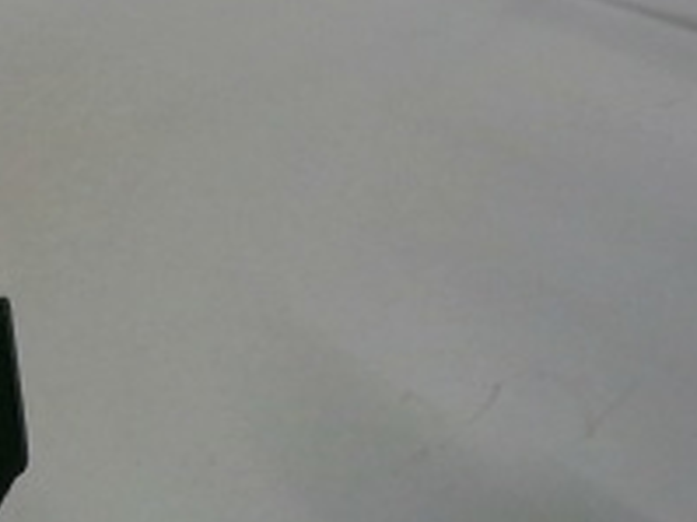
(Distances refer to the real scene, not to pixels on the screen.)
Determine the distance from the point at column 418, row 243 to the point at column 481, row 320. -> approx. 2.6cm
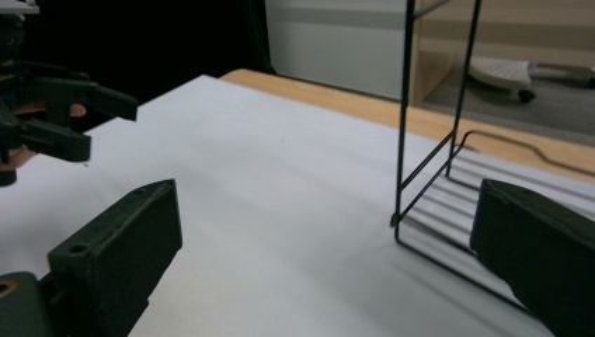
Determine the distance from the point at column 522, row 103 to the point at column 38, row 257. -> approx. 186.4cm
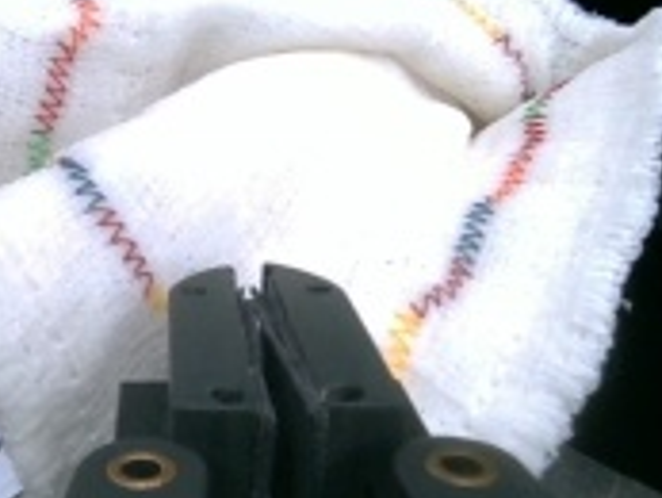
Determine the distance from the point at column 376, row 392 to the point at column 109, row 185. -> approx. 5.8cm
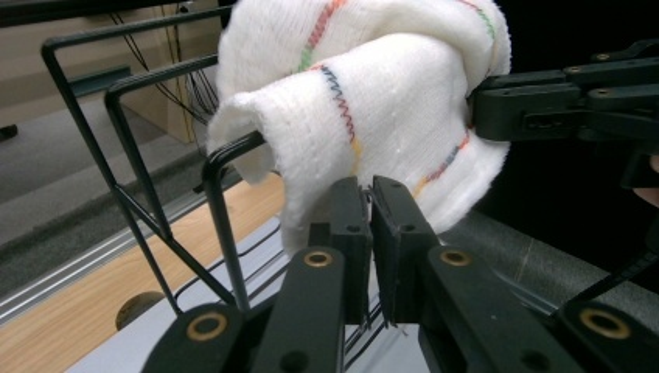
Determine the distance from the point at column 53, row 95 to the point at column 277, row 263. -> approx. 114.7cm
